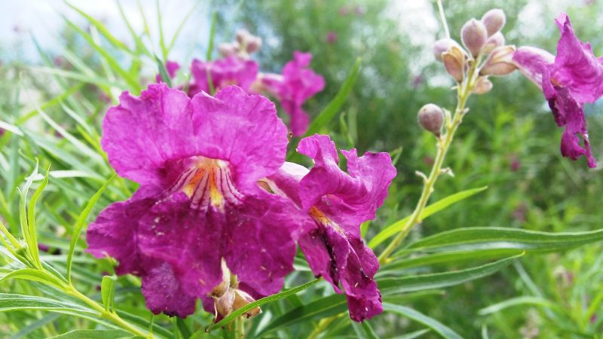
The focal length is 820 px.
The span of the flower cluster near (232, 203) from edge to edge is 0.058 metres.
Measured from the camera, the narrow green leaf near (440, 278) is 0.212 metres away.
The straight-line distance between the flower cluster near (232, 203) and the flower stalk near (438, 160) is 0.075 metres.
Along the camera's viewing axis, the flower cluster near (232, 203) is 0.172 metres out.
